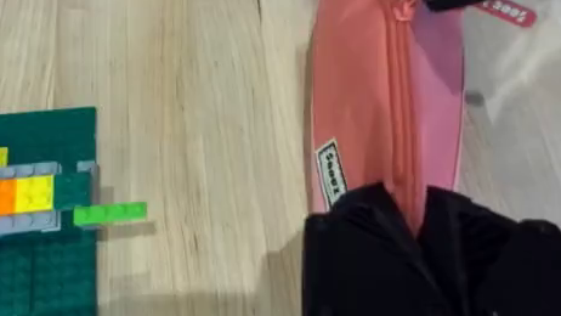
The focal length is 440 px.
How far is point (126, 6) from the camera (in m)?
0.307
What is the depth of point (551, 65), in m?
0.324
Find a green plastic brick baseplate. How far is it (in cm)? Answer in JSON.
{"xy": [27, 289], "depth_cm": 23.5}
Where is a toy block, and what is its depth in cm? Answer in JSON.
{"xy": [113, 213], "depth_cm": 20.3}
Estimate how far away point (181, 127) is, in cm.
28.0
